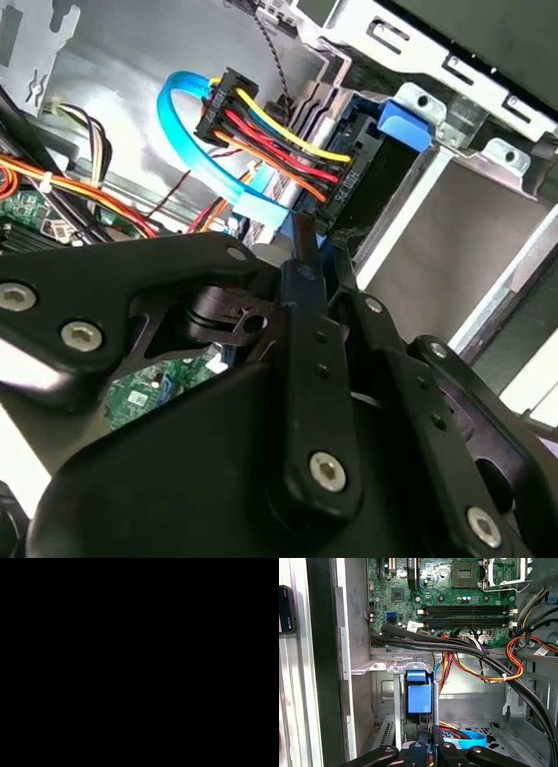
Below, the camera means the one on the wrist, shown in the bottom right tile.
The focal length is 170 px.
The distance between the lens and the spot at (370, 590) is 28.2 centimeters.
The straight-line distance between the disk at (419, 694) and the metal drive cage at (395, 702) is 2.4 centimeters.
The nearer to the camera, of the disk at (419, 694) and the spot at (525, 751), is the disk at (419, 694).
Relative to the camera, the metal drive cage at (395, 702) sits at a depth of 16.3 centimeters.
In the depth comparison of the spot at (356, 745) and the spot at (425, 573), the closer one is the spot at (356, 745).
